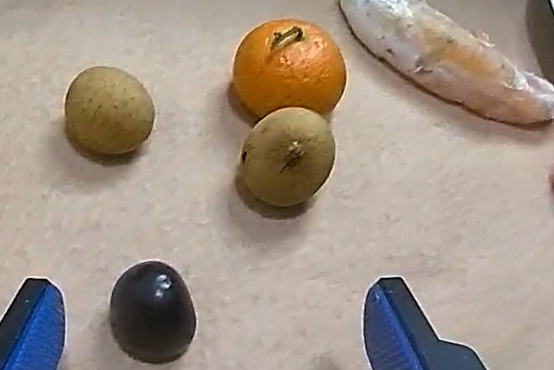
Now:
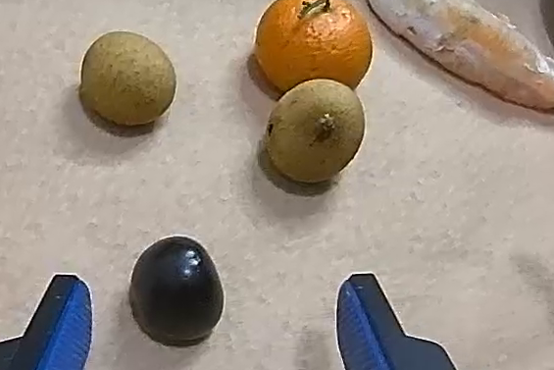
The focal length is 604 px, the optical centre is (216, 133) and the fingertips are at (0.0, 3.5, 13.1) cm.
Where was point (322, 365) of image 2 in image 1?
out of view
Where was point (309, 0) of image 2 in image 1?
[281, 30]
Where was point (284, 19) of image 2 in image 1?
[258, 49]
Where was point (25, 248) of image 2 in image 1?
[13, 273]
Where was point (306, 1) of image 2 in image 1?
[279, 31]
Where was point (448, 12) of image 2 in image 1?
[424, 34]
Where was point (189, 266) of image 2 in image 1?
[160, 288]
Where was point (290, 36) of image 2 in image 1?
[264, 66]
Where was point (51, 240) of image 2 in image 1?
[37, 266]
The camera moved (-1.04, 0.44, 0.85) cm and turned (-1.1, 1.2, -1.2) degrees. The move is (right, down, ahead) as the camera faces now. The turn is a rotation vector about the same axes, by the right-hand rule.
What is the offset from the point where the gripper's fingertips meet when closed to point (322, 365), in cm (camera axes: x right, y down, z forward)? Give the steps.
In image 1: out of view, so can't triangulate
Depth by eye ≈ 13.7 cm
Right of the camera ≈ 2.6 cm
Down from the camera ≈ 5.6 cm
Offset = (right, down, depth) - fingertips = (2.6, 5.6, 13.7) - (0.0, 3.5, 13.1) = (2.6, 2.1, 0.6) cm
Between the fingers? no
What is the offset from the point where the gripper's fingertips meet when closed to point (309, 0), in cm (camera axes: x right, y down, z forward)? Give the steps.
In image 1: (281, 30)
Lens distortion: small
Without the rotation = (281, 30) rotated by (1.1, -1.2, 1.2) degrees = (271, 20)
Parallax in x = 271 - 309 = -38 px
Pixels from centre = 271 - 216 = 55 px
Depth = (focal length × move right - pixels from centre × move ahead) / parallax = (604 × (-1.04) - 55 × 0.85) / (-38) = (-628.16 - 46.75) / (-38) = -674.91 / (-38) = 17.8 cm
Right of the camera = (x - centre x) × depth / focal length = (309 - 216) × 17.8 / 604 = 2.7 cm
Down from the camera = (y - centre y) × depth / focal length = (0 - 133) × 17.8 / 604 = -3.9 cm
Offset = (right, down, depth) - fingertips = (2.7, -3.9, 17.8) - (0.0, 3.5, 13.1) = (2.7, -7.4, 4.7) cm
Between the fingers? no
